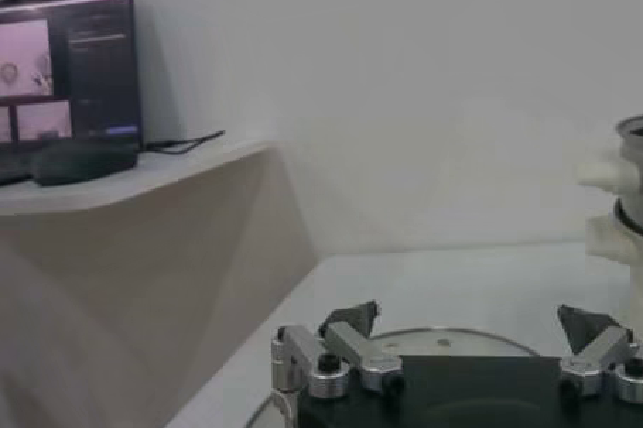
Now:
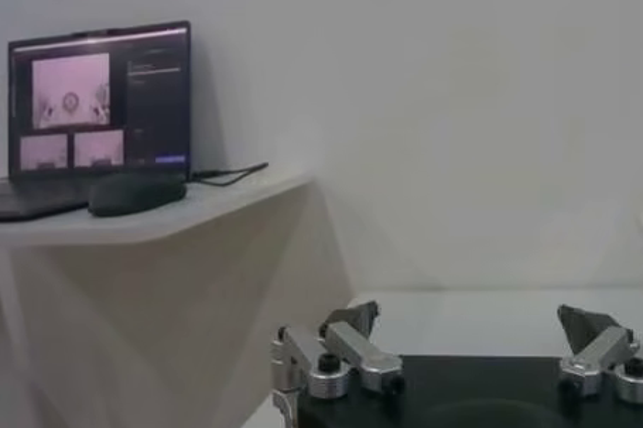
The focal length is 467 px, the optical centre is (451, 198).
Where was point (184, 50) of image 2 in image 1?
[127, 15]
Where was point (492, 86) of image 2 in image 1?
[446, 47]
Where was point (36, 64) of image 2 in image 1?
out of view
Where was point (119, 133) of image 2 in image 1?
[64, 104]
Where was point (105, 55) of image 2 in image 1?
[42, 22]
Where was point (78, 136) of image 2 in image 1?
[20, 108]
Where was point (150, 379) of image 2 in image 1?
[119, 352]
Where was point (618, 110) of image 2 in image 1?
[569, 69]
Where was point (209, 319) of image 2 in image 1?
[175, 291]
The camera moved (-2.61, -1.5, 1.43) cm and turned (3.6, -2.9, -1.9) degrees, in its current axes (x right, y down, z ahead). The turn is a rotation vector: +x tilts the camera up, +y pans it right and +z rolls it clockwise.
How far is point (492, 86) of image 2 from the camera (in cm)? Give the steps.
In image 1: (446, 47)
Lens distortion: small
With the camera's turn undone = (446, 47) rotated by (-3.6, 2.9, 1.9) degrees = (474, 79)
Disparity in x = 474 - 492 = -18 px
Pixels from centre = 474 - 451 = 23 px
Depth = (focal length * move right - pixels from centre * move ahead) / disparity = (467 * (-2.61) - 23 * 1.43) / (-18) = (-1218.87 - 32.89) / (-18) = -1251.76 / (-18) = 69.5 cm
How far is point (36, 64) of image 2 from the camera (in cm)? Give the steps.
In image 1: out of view, so can't triangulate
Estimated depth ~ 76.6 cm
